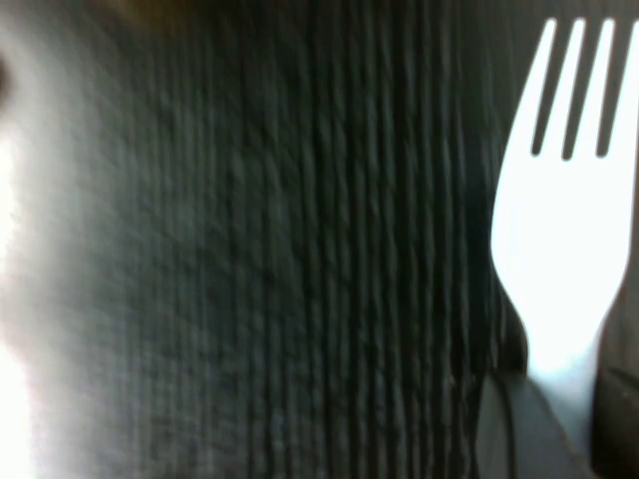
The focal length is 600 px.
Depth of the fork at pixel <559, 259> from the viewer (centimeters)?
14.2 centimeters

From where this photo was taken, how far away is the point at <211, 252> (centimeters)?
15.4 centimeters

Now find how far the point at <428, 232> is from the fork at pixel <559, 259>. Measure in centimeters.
3.1 centimeters

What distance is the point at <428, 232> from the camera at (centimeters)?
15.0 centimeters

